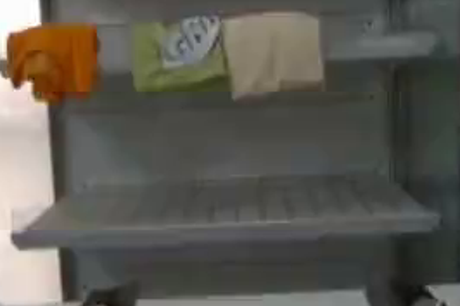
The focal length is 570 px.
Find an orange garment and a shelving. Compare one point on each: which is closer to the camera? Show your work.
Orange garment: at (52, 49), depth ≈ 111.6 cm
Shelving: at (275, 208), depth ≈ 126.6 cm
Comparison: 111.6 < 126.6
Closer to the camera: orange garment
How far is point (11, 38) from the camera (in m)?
1.142
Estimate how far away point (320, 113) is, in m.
1.519
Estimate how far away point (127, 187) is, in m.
1.523
